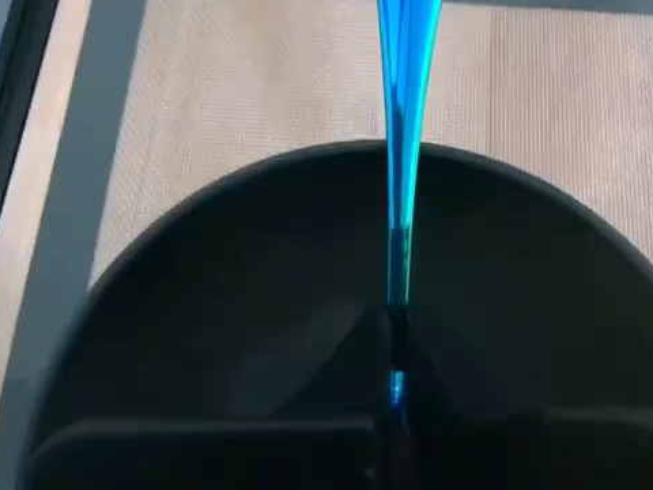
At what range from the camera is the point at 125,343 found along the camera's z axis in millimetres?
106

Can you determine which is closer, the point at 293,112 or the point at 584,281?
the point at 584,281

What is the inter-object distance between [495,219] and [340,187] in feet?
0.128

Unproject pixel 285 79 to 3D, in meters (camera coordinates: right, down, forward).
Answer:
(-0.017, -0.070, 0.189)

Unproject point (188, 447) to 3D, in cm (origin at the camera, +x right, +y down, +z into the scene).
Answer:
(-1.1, 1.6, 3.5)

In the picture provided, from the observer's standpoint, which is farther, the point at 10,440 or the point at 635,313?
the point at 10,440

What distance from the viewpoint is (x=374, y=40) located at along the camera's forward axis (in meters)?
0.191

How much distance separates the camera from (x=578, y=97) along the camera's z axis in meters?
0.179

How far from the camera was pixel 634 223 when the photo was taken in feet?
0.544

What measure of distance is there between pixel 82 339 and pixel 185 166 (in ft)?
0.324

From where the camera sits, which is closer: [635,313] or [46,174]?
[635,313]

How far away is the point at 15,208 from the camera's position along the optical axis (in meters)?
0.184

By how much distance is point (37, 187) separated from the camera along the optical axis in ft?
0.609

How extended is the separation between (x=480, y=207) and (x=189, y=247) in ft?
0.234

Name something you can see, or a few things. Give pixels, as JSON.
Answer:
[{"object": "blue utensil", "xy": [402, 150]}]

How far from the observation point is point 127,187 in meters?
0.183

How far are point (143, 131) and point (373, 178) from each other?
0.409 ft

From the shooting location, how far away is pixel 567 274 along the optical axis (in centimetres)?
10.6
